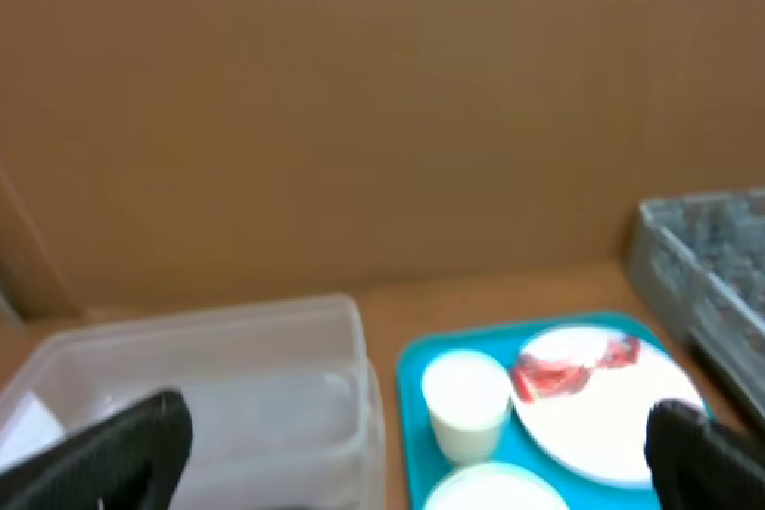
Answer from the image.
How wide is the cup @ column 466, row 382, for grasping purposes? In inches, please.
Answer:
2.7 inches
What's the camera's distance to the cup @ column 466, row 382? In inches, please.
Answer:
16.7 inches
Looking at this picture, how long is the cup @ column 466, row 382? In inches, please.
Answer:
3.9 inches
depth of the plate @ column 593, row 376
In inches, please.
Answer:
18.9 inches
